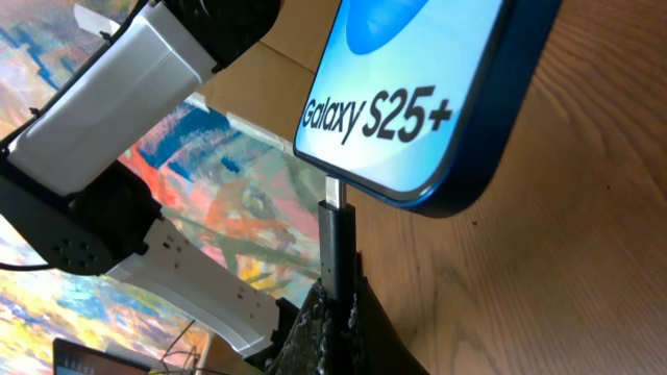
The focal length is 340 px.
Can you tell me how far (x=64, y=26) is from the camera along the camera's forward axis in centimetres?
75.6

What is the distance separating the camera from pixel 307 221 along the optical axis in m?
1.14

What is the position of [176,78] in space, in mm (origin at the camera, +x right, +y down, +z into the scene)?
(-101, -71, 221)

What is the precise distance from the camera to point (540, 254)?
1.047 feet

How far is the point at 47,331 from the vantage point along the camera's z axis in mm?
1323

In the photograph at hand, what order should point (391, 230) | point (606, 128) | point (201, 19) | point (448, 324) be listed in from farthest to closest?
point (391, 230), point (448, 324), point (606, 128), point (201, 19)

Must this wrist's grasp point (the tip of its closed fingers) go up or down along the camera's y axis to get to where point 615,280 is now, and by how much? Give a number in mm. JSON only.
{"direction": "down", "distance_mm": 38}

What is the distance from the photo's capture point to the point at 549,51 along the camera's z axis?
1.376ft

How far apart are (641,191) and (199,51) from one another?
34.6 centimetres

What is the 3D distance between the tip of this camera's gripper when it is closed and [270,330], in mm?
366

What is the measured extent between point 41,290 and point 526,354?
4.962 ft

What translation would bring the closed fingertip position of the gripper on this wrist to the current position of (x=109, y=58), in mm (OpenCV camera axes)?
(-141, -116, 120)

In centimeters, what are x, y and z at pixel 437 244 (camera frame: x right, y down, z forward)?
(14.4, 7.8, 45.5)

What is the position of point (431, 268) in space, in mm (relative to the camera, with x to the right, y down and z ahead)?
(133, 108, 444)

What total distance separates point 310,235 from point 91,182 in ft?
2.99

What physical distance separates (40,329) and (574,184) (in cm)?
178.5

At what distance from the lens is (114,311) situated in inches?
50.16

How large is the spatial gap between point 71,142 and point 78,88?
43 mm

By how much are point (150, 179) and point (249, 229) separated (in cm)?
34.7

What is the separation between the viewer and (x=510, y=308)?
0.32 m

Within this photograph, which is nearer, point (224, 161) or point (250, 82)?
point (250, 82)

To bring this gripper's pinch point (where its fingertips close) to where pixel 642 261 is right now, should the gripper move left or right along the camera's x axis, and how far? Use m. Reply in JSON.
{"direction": "right", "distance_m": 0.230}

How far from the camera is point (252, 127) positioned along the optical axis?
0.91m

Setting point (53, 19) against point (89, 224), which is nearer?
point (89, 224)

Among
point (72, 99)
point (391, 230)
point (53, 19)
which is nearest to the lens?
point (72, 99)

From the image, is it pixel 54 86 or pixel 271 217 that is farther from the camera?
pixel 271 217

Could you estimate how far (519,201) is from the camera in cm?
36.6
